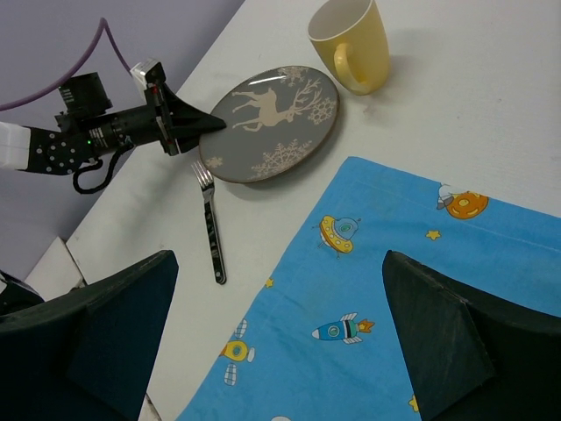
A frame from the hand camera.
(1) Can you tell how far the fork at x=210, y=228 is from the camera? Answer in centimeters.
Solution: 47.6 cm
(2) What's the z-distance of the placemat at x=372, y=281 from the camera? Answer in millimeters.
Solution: 326 mm
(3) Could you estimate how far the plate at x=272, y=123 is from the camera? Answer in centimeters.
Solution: 50.2 cm
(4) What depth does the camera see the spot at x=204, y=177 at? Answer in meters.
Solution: 0.547 m
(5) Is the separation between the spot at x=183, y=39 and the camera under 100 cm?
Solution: Yes
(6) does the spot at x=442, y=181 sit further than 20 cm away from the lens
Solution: Yes
